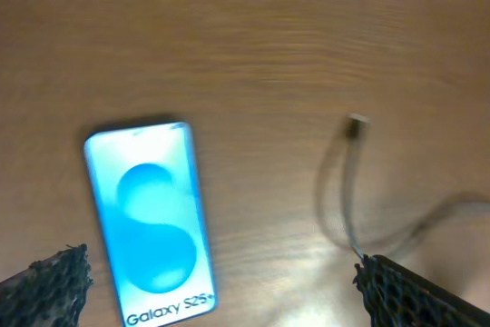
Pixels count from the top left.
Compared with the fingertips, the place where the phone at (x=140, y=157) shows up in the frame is higher.
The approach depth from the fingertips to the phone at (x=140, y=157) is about 5 inches.
